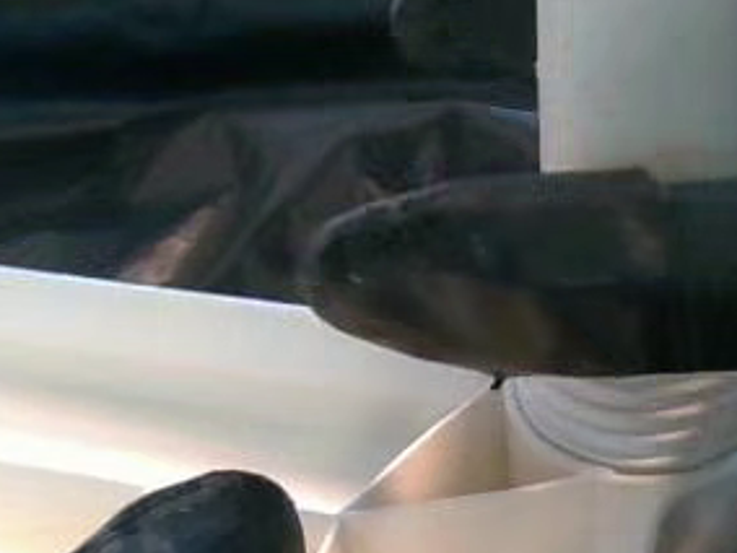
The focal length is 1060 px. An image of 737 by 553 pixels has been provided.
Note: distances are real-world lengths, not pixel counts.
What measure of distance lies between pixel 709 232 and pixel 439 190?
0.035 m

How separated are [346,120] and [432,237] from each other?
0.567 feet

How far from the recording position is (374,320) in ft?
0.473

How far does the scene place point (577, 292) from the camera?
0.425 ft

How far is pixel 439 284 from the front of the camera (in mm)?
135

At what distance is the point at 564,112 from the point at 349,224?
0.033 meters

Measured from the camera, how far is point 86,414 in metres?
0.217

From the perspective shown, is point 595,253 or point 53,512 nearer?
point 595,253

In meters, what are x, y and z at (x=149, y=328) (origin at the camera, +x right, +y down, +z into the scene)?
(-0.041, 0.011, 0.206)

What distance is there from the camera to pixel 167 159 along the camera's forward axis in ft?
1.010

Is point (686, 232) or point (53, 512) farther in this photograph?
point (53, 512)

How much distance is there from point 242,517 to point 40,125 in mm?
267

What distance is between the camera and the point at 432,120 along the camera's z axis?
0.962 feet

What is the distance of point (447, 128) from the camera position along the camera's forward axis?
11.35 inches

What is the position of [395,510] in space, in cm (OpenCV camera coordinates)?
(0.5, 3.7, 16.2)

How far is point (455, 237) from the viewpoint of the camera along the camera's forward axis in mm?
134

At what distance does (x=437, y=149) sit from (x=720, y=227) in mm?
162

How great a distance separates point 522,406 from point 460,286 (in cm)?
4.2

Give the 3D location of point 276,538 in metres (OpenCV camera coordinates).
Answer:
(-0.008, 0.024, 0.093)

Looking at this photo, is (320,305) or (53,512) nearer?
(320,305)

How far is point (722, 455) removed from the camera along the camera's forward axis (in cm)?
15.9
